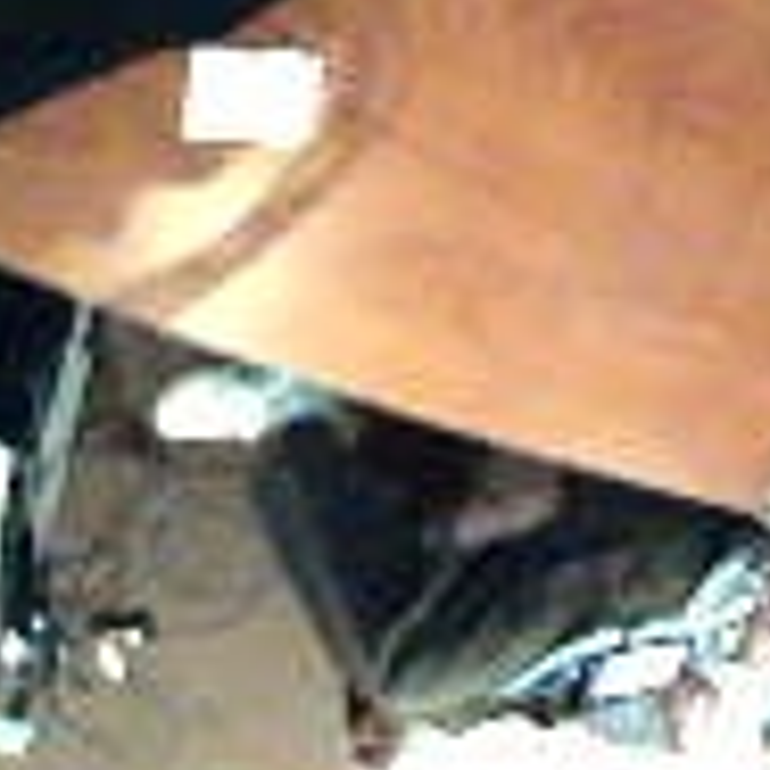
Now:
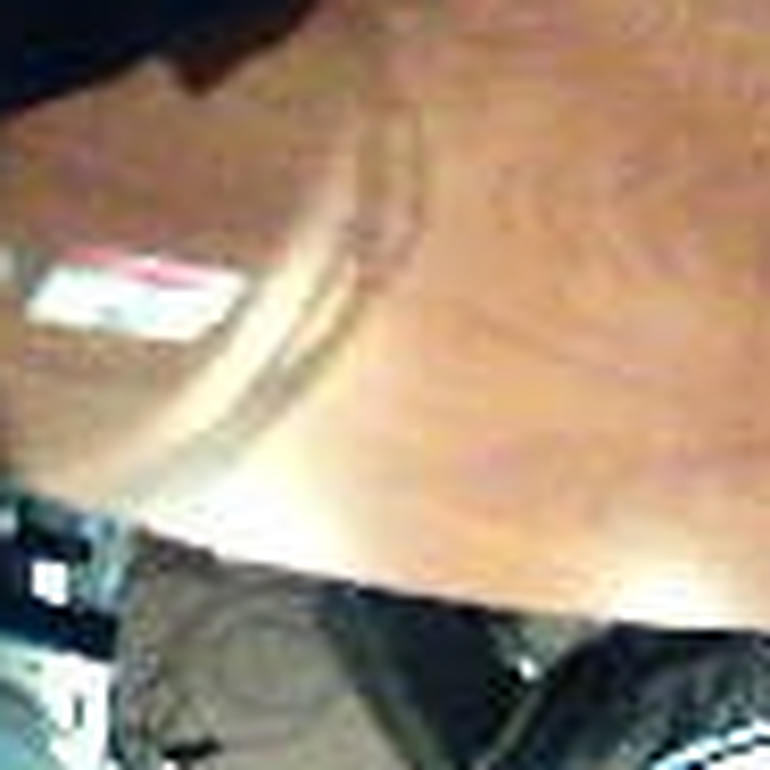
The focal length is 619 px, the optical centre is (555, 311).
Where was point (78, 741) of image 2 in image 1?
out of view
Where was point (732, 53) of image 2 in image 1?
out of view
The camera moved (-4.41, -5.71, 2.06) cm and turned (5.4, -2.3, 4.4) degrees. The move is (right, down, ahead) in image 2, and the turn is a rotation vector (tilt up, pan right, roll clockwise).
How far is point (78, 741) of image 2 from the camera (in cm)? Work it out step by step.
Match in image 1: out of view, so can't triangulate
Depth ≈ 22.7 cm
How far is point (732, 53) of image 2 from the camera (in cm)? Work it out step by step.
Match in image 1: out of view, so can't triangulate
Depth ≈ 27.1 cm
